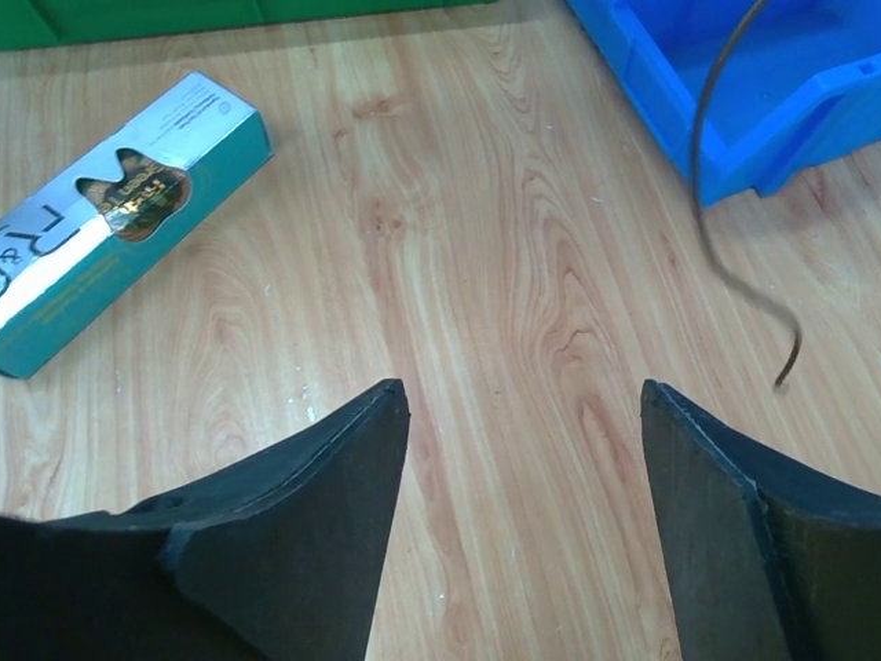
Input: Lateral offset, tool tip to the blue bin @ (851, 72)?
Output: right 171mm
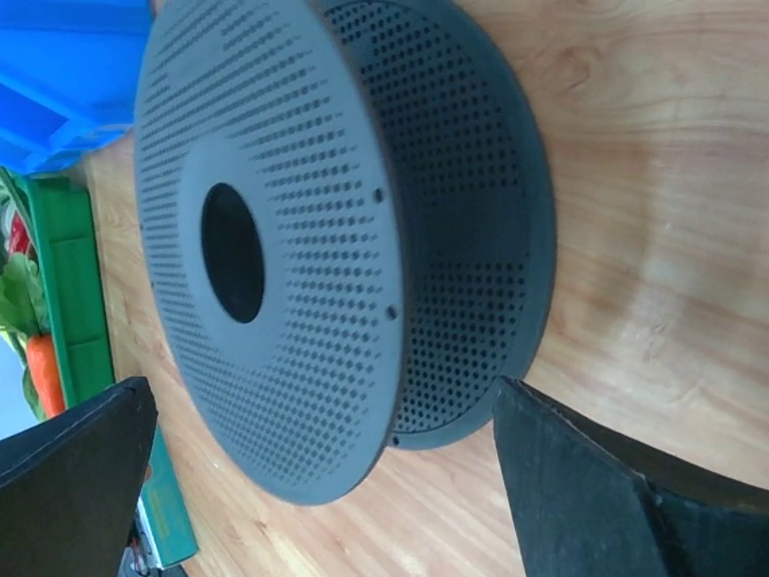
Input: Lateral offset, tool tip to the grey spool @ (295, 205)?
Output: left 3mm
